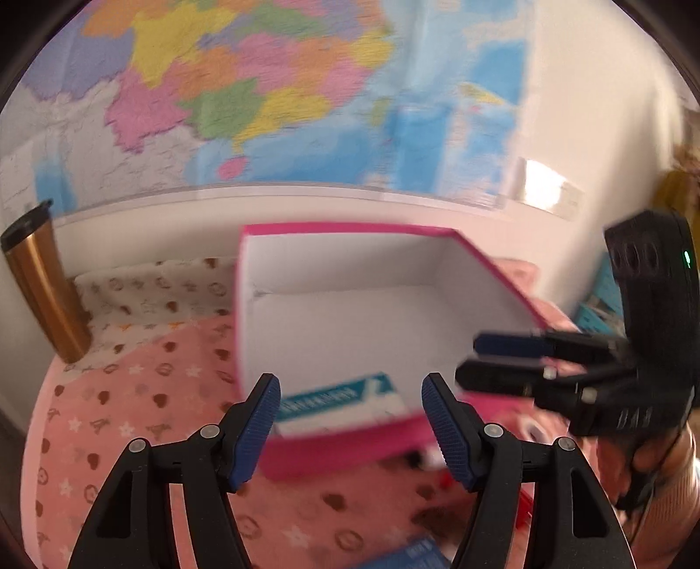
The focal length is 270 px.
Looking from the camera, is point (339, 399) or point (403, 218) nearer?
point (339, 399)

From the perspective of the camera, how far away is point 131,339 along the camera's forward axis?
258mm

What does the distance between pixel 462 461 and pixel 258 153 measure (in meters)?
0.33

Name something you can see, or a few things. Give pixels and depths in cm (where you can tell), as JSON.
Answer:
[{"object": "pink patterned blanket", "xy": [145, 395], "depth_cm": 21.0}, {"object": "coloured map", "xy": [263, 87], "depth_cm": 21.1}, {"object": "pink box", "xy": [331, 451], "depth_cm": 14.9}, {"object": "copper tumbler", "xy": [43, 285]}]

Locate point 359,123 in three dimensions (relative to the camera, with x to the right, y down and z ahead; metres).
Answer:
(0.010, -0.221, 0.269)

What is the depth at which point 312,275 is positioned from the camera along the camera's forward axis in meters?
0.35

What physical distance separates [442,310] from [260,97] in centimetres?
37.3

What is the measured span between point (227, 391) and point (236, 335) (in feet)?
0.36

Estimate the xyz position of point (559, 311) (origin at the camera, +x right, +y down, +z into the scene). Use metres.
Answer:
(0.454, 0.008, 0.459)

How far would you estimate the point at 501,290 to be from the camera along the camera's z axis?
295 mm

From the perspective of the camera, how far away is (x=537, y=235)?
463mm

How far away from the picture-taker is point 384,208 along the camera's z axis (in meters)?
0.35

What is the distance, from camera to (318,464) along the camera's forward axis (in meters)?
0.17

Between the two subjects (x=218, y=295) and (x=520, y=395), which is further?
(x=218, y=295)

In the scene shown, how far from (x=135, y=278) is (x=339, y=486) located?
34.9 centimetres

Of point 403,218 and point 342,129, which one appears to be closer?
point 342,129

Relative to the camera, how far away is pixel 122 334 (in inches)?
10.20

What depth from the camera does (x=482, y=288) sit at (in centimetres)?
32.5
